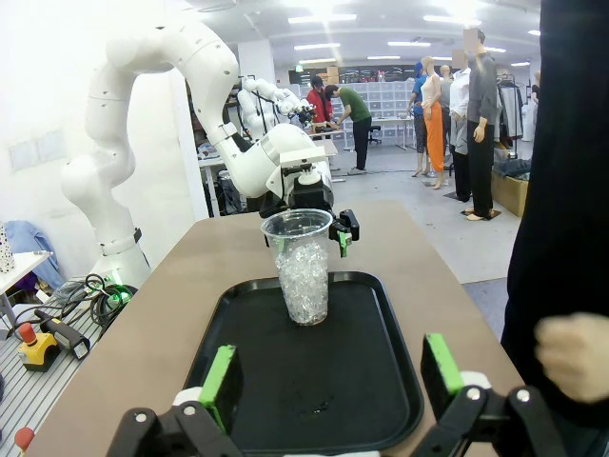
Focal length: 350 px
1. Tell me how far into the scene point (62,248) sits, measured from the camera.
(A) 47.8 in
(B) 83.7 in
(B) 83.7 in
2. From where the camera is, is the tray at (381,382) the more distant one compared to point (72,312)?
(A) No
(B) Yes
(A) No
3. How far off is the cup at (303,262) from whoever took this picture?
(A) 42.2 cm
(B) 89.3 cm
(A) 42.2 cm
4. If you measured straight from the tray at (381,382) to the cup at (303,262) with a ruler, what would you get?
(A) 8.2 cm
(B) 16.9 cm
(B) 16.9 cm
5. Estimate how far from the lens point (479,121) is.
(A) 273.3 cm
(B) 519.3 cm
(A) 273.3 cm
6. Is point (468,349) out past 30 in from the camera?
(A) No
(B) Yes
(A) No
